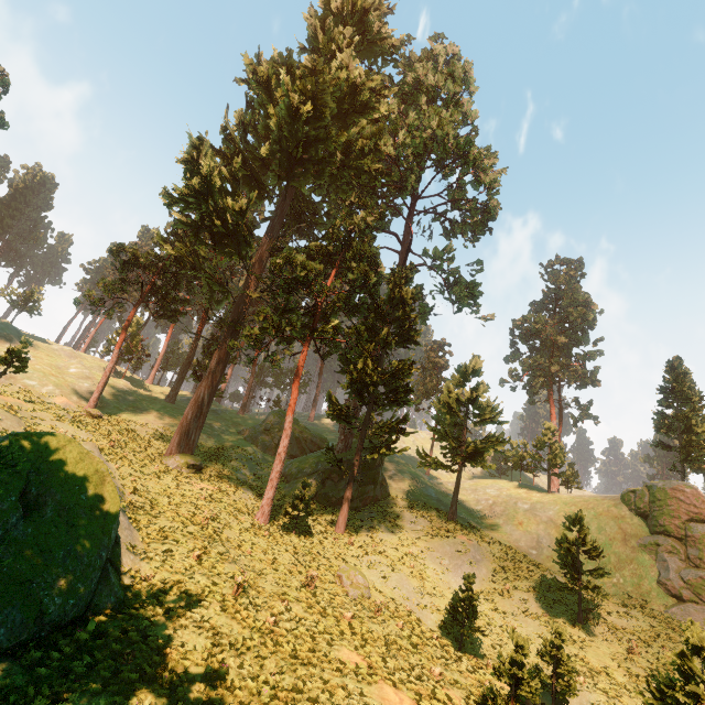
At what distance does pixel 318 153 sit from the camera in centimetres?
3338

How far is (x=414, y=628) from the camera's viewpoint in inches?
692

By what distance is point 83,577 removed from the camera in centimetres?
1043

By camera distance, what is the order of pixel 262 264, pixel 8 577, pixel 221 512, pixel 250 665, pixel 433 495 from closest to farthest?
pixel 8 577 → pixel 250 665 → pixel 221 512 → pixel 262 264 → pixel 433 495

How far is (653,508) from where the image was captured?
3177 cm

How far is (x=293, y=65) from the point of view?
3288 centimetres

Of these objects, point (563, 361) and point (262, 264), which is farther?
point (563, 361)

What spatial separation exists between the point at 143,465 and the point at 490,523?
33.5 metres

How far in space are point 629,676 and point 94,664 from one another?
23646mm

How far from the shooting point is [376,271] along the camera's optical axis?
31.6 m

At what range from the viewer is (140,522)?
650 inches

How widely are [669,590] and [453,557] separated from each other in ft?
55.9

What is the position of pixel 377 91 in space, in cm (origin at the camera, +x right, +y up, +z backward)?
(313, 3287, -4447)

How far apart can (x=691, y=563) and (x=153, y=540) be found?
127 ft

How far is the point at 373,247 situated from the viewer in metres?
31.4

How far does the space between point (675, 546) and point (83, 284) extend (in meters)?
95.5

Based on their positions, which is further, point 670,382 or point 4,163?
point 4,163

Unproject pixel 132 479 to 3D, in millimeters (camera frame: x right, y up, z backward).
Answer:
(-12849, -7439, -20609)

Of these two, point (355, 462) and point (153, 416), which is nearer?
point (355, 462)

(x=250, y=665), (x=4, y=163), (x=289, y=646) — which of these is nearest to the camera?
(x=250, y=665)

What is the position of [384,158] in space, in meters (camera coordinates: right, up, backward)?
(3.71, 22.18, -40.22)

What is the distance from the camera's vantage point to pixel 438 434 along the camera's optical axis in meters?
35.8

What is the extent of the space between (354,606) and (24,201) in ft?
301
